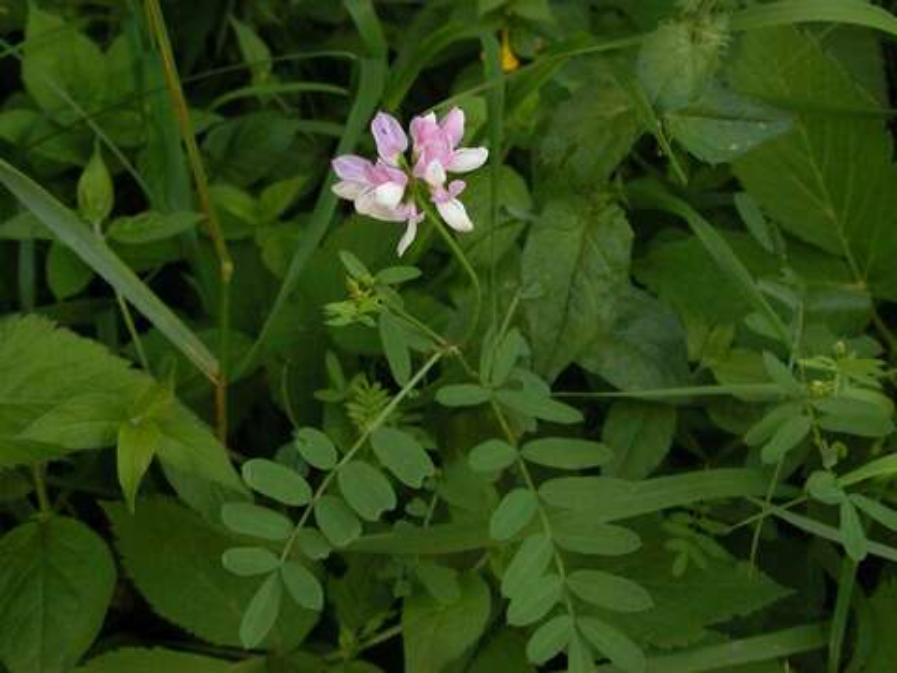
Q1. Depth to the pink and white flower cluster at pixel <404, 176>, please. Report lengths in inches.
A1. about 14.3 in

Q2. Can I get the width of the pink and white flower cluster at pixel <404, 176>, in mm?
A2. about 28 mm

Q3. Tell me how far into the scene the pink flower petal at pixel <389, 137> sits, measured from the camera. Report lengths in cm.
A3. about 36.0 cm

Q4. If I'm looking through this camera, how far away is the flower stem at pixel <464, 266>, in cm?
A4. about 38.0 cm

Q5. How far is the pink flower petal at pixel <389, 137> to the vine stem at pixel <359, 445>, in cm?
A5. about 5.9 cm

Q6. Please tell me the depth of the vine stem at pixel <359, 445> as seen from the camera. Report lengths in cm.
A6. about 37.6 cm

